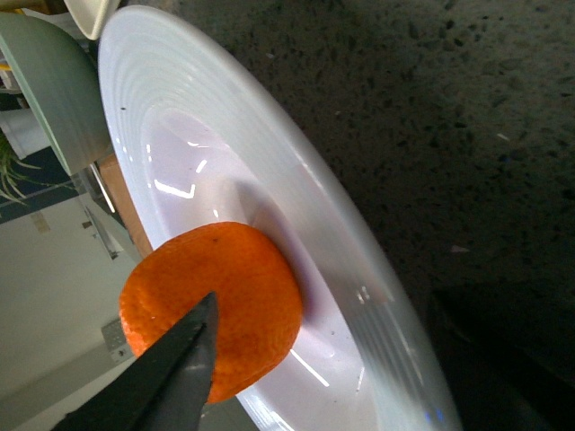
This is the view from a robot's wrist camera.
Query: What is the distance that the fingertips are from the plate at pixel (208, 148)?
Result: 3.4 in
